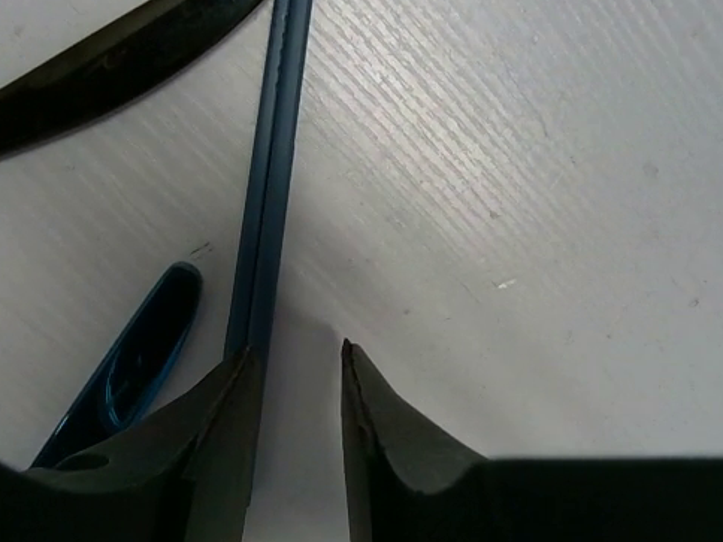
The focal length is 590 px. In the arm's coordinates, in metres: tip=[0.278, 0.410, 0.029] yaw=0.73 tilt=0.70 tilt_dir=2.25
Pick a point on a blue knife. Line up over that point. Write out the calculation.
Blue knife: at (129, 357)
Where the gripper would land: (299, 343)
Error right in the image ≈ -0.047 m
Error up in the image ≈ -0.003 m
Image right, in the arm's axes = (cos(yaw), sin(yaw)) = (cos(0.73), sin(0.73)) = (0.745, 0.667)
Image up, in the arm's axes = (-sin(yaw), cos(yaw)) = (-0.667, 0.745)
Move = error right * image right + error up * image up = -0.047 * (0.745, 0.667) + (-0.003) * (-0.667, 0.745) = (-0.033, -0.034) m
Goal = tip + move = (0.278, 0.410) + (-0.033, -0.034) = (0.245, 0.376) m
Length of the move = sqrt((-0.033)^2 + (-0.034)^2) = 0.047 m
Lined up to begin with (within 0.02 m)? 0.047 >= 0.02, so no
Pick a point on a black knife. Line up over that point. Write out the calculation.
Black knife: at (70, 64)
Where the gripper would land: (299, 343)
Error right in the image ≈ -0.056 m
Error up in the image ≈ 0.071 m
Image right, in the arm's axes = (cos(yaw), sin(yaw)) = (cos(0.73), sin(0.73)) = (0.745, 0.667)
Image up, in the arm's axes = (-sin(yaw), cos(yaw)) = (-0.667, 0.745)
Move = error right * image right + error up * image up = -0.056 * (0.745, 0.667) + 0.071 * (-0.667, 0.745) = (-0.089, 0.016) m
Goal = tip + move = (0.278, 0.410) + (-0.089, 0.016) = (0.189, 0.426) m
Length of the move = sqrt((-0.089)^2 + 0.016^2) = 0.090 m
Lined up to begin with (within 0.02 m)? 0.090 >= 0.02, so no
